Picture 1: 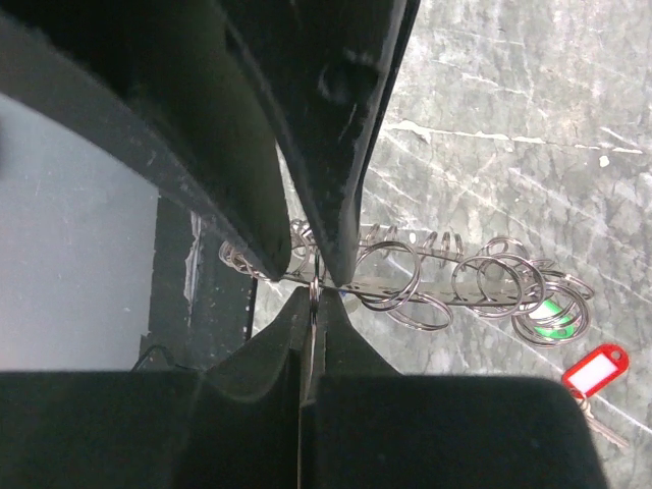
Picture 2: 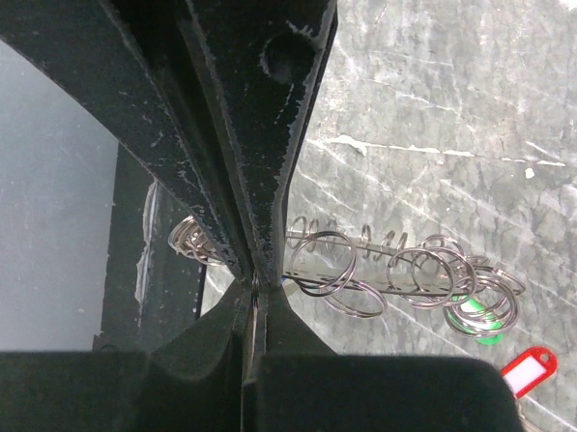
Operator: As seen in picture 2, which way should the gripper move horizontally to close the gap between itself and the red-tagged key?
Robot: right
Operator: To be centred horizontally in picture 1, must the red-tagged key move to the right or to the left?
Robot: left
